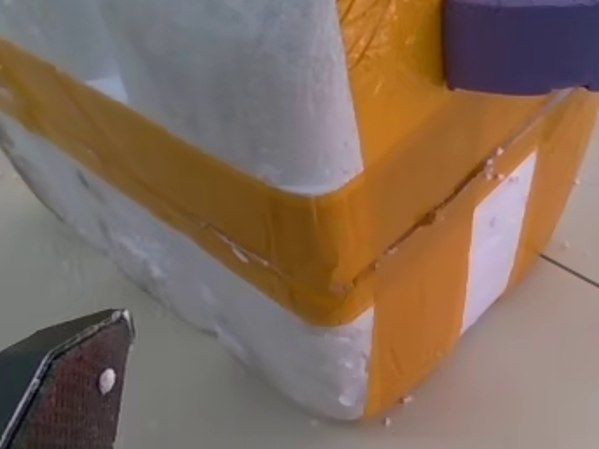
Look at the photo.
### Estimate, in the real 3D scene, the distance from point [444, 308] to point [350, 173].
about 107 millimetres

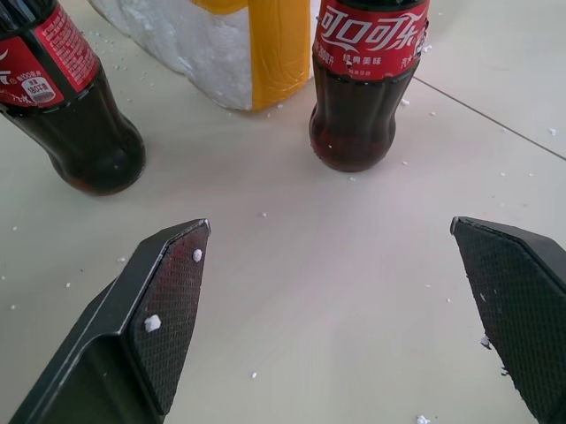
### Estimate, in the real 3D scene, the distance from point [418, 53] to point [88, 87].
about 166 millimetres

